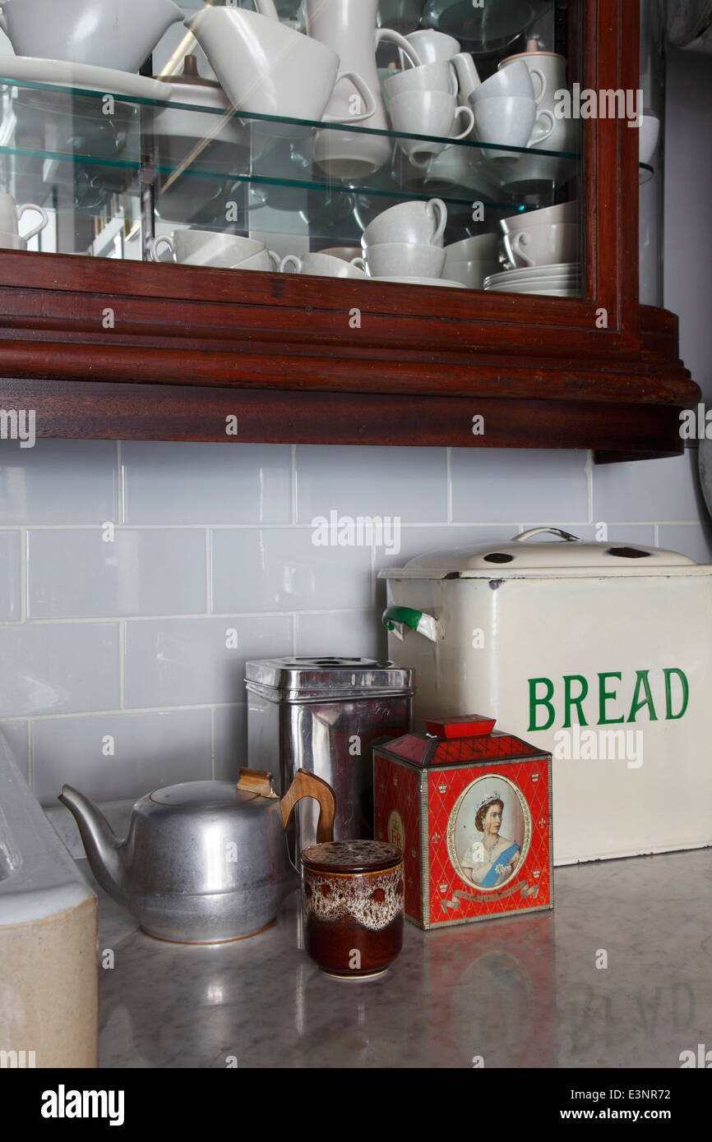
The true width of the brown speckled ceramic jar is 2.4in.
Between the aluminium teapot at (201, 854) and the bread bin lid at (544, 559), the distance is 13.7in.
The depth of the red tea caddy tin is 37.5in.
